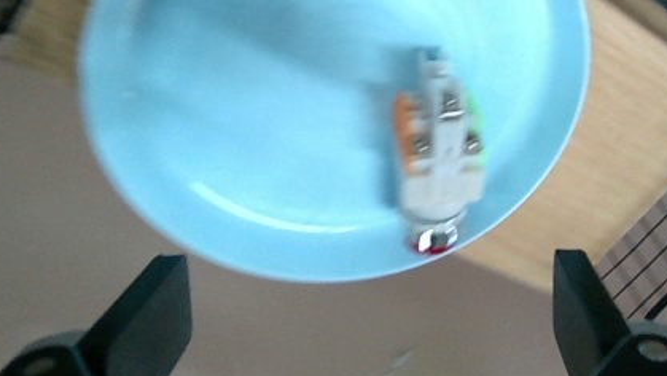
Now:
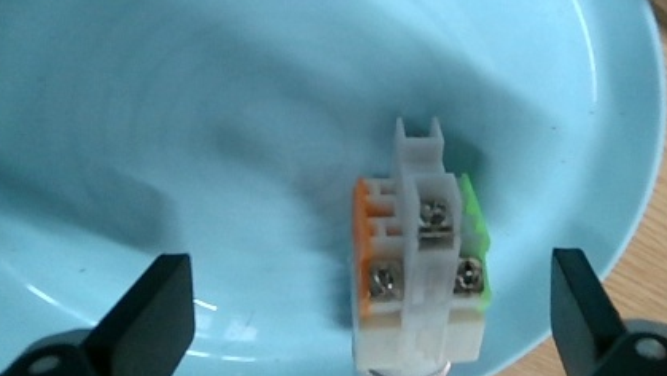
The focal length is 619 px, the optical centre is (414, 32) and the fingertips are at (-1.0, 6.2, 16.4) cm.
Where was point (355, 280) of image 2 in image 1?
[399, 156]
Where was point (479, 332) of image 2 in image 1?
[480, 180]
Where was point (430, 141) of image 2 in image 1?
[442, 62]
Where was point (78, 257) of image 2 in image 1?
[218, 157]
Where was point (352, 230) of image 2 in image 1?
[395, 125]
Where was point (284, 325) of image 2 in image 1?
[350, 204]
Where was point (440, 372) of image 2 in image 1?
[457, 215]
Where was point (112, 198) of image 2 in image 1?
[240, 112]
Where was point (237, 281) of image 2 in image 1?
[320, 171]
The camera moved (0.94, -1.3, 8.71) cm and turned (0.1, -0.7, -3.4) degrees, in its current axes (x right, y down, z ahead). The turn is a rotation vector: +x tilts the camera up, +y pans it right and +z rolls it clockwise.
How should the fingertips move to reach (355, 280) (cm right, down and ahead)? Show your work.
Match in image 1: (399, 156)
Lens distortion: small
With the camera's turn undone = (399, 156) rotated by (-0.1, 0.7, 3.4) degrees = (399, 156)
Disparity in y = 156 - 280 = -124 px
Pixels from centre = 156 - 32 = 124 px
Depth = (focal length * move down - pixels from centre * move ahead) / disparity = (619 * (-1.3) - 124 * 8.71) / (-124) = (-804.7 - 1080.04) / (-124) = -1884.74 / (-124) = 15.2 cm
Right of the camera = (x - centre x) * depth / focal length = (355 - 414) * 15.2 / 619 = -1.4 cm
Down from the camera = (y - centre y) * depth / focal length = (280 - 32) * 15.2 / 619 = 6.1 cm
From the fingertips = (right, down, depth) - fingertips = (-1.4, 6.1, 15.2) - (-1.0, 6.2, 16.4) = (-0.4, -0.1, -1.2) cm
Between the fingers? yes
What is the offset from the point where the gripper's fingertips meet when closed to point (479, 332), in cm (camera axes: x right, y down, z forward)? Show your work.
Match in image 1: (480, 180)
Lens distortion: small
With the camera's turn undone = (480, 180) rotated by (-0.1, 0.7, 3.4) degrees = (479, 185)
Disparity in y = 185 - 332 = -147 px
Pixels from centre = 185 - 32 = 153 px
Depth = (focal length * move down - pixels from centre * move ahead) / disparity = (619 * (-1.3) - 153 * 8.71) / (-147) = (-804.7 - 1332.63) / (-147) = -2137.33 / (-147) = 14.5 cm
Right of the camera = (x - centre x) * depth / focal length = (479 - 414) * 14.5 / 619 = 1.5 cm
Down from the camera = (y - centre y) * depth / focal length = (332 - 32) * 14.5 / 619 = 7.0 cm
From the fingertips = (right, down, depth) - fingertips = (1.5, 7.0, 14.5) - (-1.0, 6.2, 16.4) = (2.5, 0.8, -1.9) cm
Between the fingers? maybe
